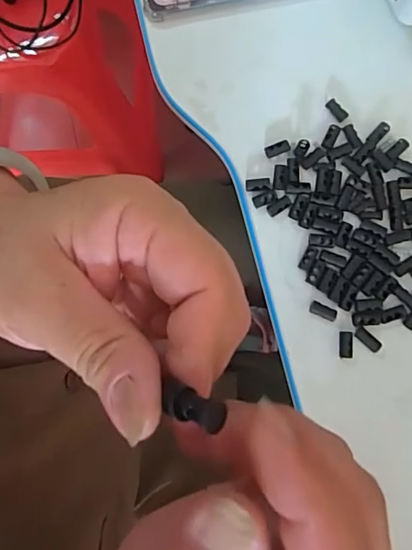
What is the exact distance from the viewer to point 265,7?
37.6cm

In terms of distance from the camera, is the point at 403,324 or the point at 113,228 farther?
the point at 403,324

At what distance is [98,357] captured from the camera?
5.61 inches

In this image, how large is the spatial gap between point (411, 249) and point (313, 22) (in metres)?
0.195

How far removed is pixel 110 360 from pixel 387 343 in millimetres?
266

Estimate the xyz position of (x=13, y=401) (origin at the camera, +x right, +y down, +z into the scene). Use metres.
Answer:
(-0.097, 0.061, 0.254)

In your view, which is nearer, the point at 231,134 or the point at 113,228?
the point at 113,228

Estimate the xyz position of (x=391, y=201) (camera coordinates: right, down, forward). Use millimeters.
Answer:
(136, -56, 361)

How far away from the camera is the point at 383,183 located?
360 mm

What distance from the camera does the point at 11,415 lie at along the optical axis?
25.0cm

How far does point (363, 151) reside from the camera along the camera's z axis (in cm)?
36.1

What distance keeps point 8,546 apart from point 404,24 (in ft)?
1.378

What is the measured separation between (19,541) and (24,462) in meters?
0.032

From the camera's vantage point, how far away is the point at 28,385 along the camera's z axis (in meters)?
0.266

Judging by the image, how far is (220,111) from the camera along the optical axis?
368mm

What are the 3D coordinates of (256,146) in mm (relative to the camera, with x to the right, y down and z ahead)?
(39, -100, 366)

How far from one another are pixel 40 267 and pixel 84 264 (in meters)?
0.013

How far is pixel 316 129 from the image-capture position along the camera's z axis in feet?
1.197

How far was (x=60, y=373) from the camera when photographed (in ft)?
0.963
